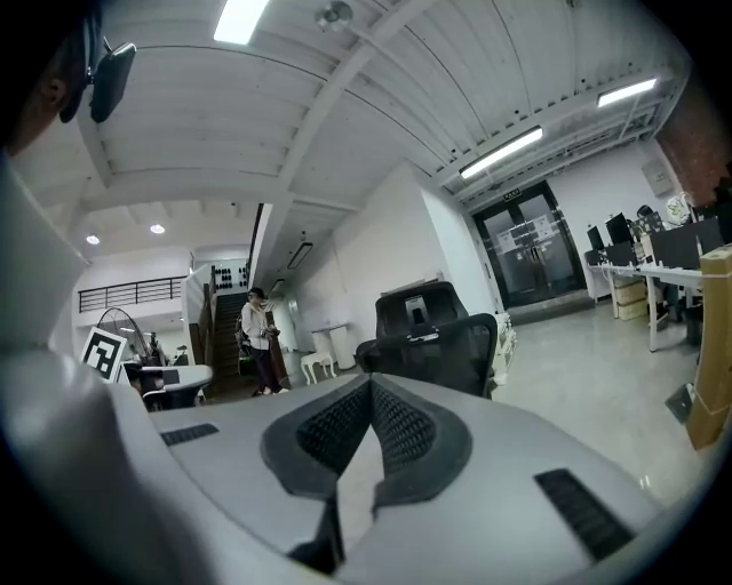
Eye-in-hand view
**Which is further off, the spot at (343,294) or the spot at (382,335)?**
the spot at (343,294)

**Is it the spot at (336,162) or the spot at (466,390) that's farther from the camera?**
the spot at (336,162)

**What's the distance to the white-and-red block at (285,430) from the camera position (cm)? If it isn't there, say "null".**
null

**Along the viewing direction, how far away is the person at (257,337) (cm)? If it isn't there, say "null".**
209 cm

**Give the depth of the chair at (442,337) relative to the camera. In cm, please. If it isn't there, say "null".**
50 cm

